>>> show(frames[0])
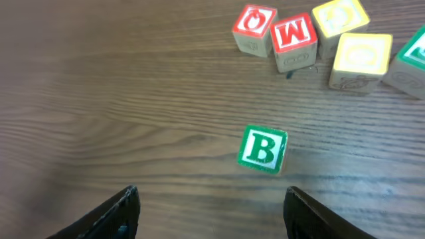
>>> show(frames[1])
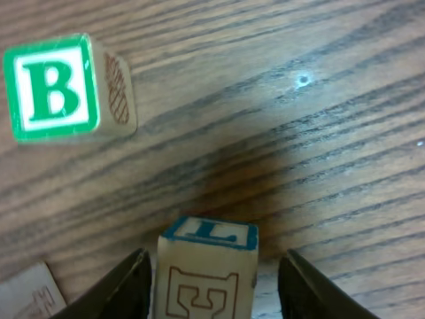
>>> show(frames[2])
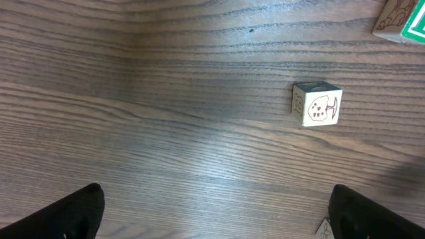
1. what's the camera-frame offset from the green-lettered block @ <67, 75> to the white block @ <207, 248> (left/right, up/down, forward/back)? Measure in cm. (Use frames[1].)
Right 4.3 cm, down 5.1 cm and back 0.3 cm.
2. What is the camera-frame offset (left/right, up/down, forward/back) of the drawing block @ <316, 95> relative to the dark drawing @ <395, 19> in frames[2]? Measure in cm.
Left 5.5 cm, down 5.6 cm and forward 1.2 cm.
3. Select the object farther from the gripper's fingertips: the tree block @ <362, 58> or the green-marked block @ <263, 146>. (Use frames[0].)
The tree block.
